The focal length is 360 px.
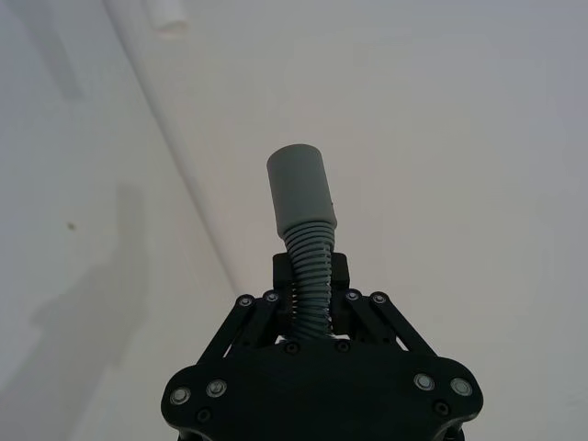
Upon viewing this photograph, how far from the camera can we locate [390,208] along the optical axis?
1.371ft

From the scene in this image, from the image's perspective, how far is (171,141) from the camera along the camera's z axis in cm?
36.2

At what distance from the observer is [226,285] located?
34.1 cm

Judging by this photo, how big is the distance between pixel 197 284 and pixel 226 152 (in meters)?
0.186

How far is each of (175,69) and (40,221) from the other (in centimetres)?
24.9

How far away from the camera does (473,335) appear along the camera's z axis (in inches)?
16.49

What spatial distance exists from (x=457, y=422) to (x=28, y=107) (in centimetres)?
30.0

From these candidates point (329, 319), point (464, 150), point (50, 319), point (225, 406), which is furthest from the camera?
point (464, 150)

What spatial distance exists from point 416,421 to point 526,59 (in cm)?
42.5

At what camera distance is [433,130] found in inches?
15.77

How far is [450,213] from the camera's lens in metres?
0.407

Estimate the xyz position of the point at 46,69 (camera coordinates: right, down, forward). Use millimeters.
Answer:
(-188, -114, 269)

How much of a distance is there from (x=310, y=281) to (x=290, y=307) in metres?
0.014

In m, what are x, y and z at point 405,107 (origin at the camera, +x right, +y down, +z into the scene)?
(0.123, -0.126, 0.403)

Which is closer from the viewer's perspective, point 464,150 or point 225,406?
point 225,406

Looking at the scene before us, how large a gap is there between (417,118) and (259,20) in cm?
22.2

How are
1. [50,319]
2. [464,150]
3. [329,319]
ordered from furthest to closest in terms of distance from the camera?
[464,150] > [50,319] > [329,319]

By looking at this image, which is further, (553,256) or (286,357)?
(553,256)

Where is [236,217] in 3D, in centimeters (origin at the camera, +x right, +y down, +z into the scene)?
(-6.8, -0.4, 41.6)

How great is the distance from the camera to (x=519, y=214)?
402mm

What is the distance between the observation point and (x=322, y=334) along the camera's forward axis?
14.7 cm

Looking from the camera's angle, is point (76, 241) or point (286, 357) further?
point (76, 241)

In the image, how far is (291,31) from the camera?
0.427 meters
